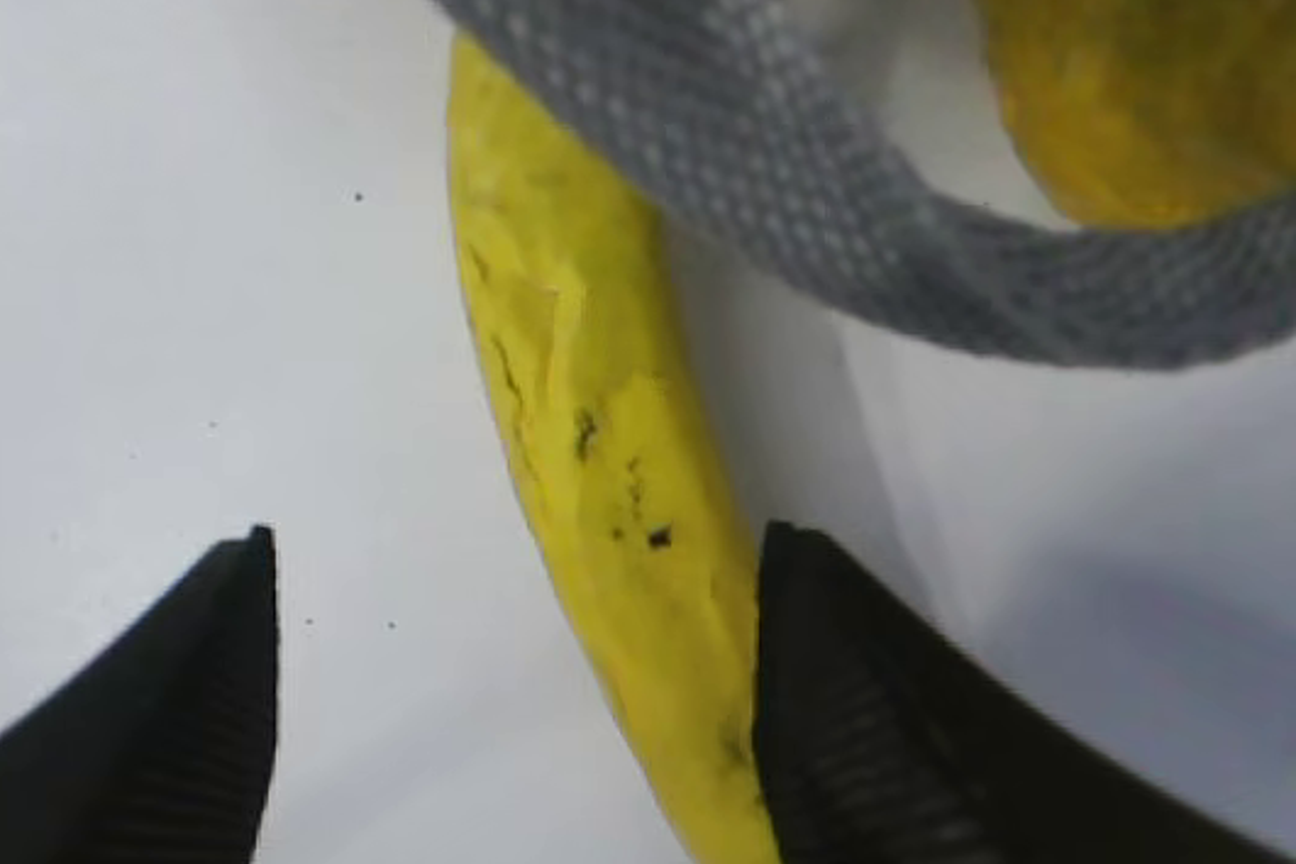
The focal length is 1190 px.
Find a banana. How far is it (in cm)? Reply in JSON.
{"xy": [616, 462], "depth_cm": 15.9}
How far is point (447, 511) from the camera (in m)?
0.23
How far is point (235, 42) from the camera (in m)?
0.22
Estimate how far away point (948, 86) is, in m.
0.19
